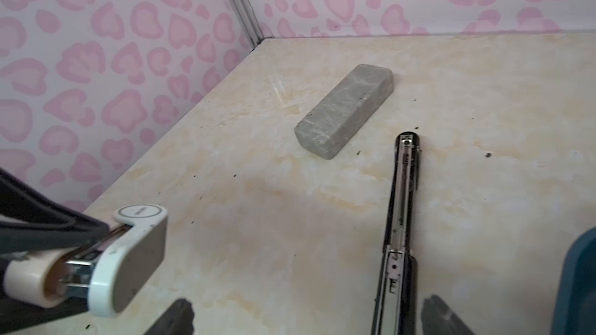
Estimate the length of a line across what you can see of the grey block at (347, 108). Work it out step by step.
Physical span: about 7.0 cm
Opposite edges: (329, 92), (363, 124)
Apparent span = sqrt((363 - 329)^2 + (124 - 92)^2) = 47 px
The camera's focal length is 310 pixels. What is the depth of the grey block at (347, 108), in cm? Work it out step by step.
Distance = focal length * physical span / apparent span = 310 * 7.0 / 47 = 46.2 cm
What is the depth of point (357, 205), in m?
0.355
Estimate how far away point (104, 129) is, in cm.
63.4
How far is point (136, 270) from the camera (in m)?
0.134
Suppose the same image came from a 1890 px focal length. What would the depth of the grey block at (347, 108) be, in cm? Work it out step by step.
Distance = focal length * physical span / apparent span = 1890 * 7.0 / 47 = 281.5 cm
